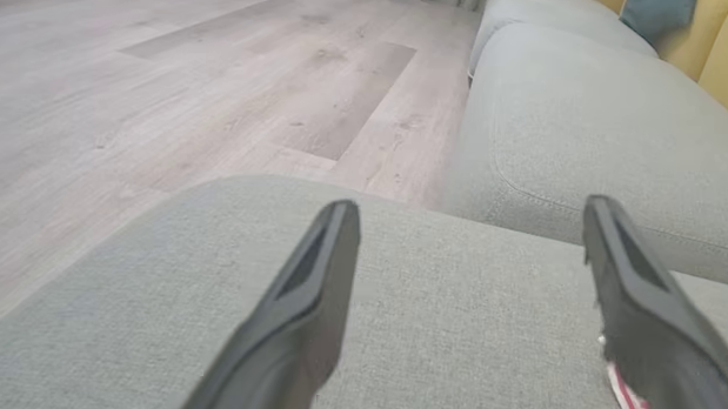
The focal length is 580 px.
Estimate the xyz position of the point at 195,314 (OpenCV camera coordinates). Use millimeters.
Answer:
(-90, 59, 339)

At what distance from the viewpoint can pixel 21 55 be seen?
155.6 centimetres

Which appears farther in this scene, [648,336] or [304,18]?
[304,18]

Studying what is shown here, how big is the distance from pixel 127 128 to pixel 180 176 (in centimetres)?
23.2

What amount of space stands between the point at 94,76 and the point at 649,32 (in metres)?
1.636

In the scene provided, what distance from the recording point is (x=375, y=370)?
1.011ft

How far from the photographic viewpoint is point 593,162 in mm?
668

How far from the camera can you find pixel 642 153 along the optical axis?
0.706m

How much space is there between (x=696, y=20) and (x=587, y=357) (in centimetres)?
161.2

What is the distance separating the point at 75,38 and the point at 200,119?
596 millimetres

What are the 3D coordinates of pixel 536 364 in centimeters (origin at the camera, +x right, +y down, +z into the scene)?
(9.8, 9.2, 32.1)

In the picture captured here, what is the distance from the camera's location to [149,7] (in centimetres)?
213.8

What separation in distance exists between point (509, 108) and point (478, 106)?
0.477 ft

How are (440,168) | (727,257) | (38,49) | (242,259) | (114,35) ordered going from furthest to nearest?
(114,35)
(38,49)
(440,168)
(727,257)
(242,259)

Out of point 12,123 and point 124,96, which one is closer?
point 12,123

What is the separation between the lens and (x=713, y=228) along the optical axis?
604 millimetres

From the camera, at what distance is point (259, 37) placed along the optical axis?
2.104 meters

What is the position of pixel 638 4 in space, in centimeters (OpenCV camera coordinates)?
(91.6, -67.7, 177.7)

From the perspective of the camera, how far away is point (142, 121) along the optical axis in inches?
53.26

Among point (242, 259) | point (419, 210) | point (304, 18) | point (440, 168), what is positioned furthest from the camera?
point (304, 18)

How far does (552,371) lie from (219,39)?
187.7 centimetres

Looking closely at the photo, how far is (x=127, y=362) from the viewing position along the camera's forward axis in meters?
0.305

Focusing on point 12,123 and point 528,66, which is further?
point 12,123
